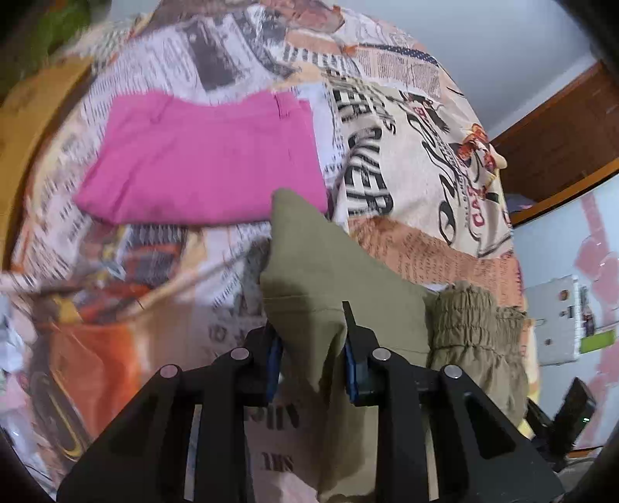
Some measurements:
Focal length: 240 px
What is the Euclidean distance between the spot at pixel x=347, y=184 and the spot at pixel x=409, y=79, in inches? 14.5in
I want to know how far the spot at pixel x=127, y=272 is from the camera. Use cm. 15.9cm
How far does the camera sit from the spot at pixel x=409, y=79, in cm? 36.2cm
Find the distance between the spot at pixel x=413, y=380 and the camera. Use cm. 6.2cm
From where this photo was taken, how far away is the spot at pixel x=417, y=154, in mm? 242mm
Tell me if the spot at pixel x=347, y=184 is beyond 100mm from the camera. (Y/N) Y
